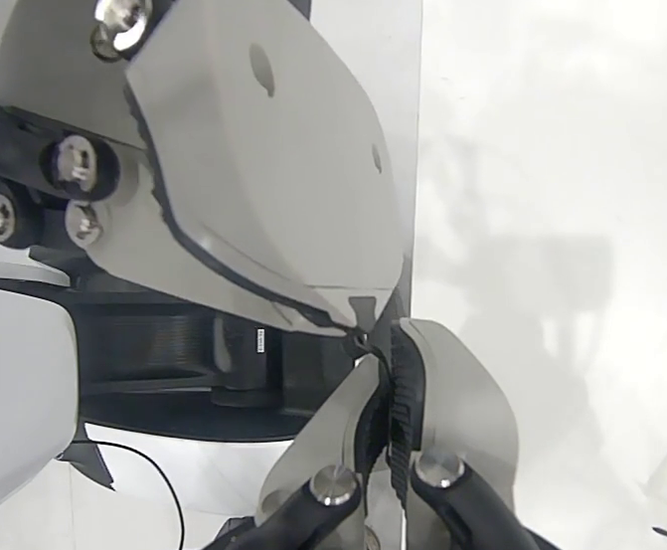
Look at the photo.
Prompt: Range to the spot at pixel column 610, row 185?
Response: 0.223 m

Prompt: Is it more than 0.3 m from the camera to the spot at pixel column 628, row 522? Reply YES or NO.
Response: NO

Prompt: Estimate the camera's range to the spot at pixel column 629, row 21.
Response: 0.224 m

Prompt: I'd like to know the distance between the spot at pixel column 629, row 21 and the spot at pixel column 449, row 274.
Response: 0.143 m

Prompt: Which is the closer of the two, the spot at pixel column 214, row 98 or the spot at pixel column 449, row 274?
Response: the spot at pixel column 214, row 98

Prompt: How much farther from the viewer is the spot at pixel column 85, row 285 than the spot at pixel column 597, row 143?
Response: 0.640 m

